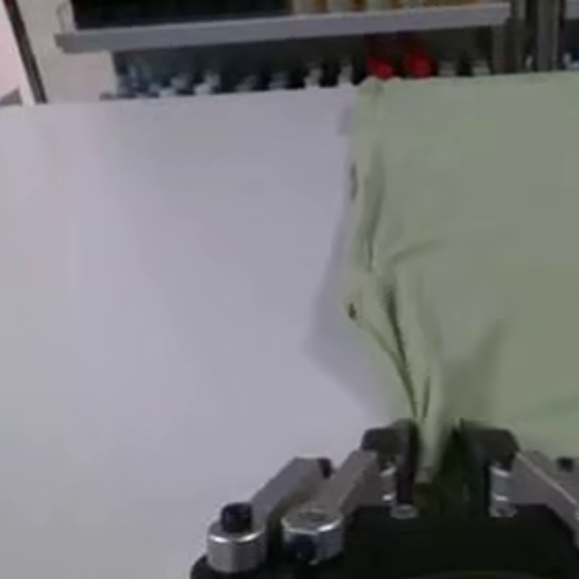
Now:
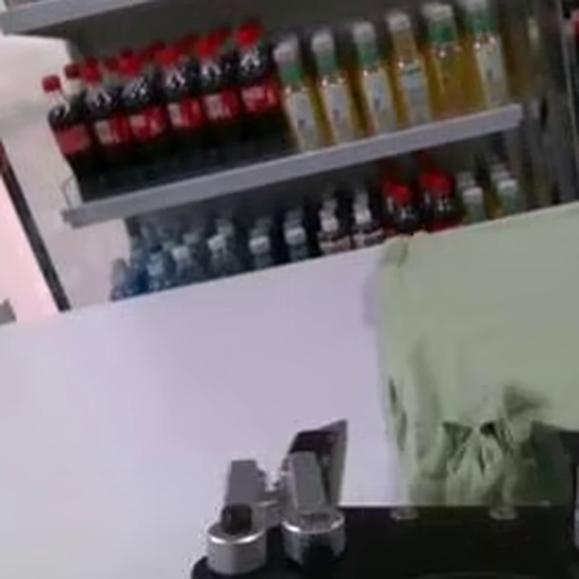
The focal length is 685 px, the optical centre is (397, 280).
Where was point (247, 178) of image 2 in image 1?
[239, 32]
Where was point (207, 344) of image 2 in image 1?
[195, 140]
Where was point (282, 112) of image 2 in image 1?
out of view
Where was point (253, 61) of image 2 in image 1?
out of view
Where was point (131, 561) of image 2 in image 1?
[132, 256]
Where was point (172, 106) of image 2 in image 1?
out of view
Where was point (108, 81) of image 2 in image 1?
out of view
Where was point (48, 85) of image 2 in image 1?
out of view
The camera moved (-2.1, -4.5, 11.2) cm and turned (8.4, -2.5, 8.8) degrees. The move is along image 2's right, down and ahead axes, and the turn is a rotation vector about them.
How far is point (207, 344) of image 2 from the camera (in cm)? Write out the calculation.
In image 1: (195, 140)
Lens distortion: small
Without the rotation = (195, 140) rotated by (-8.4, 2.5, -8.8) degrees = (219, 272)
Shift in y = 272 - 344 = -72 px
Pixels from centre = 272 - 280 = -8 px
Depth = (focal length * move down - pixels from centre * move ahead) / shift = (685 * (-4.5) - (-8) * 11.2) / (-72) = (-3082.5 - (-89.6)) / (-72) = -2992.9 / (-72) = 41.6 cm
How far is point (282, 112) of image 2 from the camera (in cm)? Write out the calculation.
In image 1: out of view, so can't triangulate
Depth by eye: about 127.9 cm
